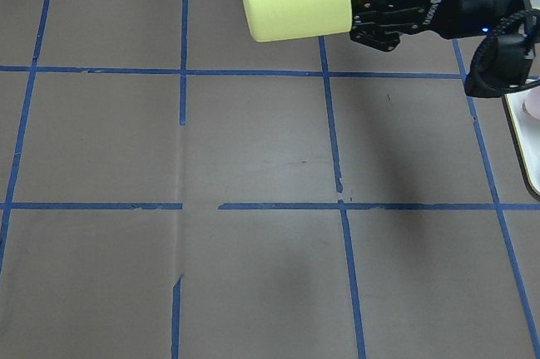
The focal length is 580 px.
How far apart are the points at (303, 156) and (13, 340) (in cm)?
48.1
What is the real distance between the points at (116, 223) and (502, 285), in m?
0.55
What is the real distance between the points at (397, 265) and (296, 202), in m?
0.17
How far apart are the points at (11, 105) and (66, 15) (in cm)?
20.0
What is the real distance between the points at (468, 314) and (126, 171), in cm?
52.4
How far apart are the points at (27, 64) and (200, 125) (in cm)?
30.8
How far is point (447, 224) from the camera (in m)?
0.86
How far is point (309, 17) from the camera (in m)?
0.49
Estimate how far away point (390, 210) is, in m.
0.86
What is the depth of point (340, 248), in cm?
83.0
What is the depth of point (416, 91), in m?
0.97
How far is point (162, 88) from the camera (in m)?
0.95
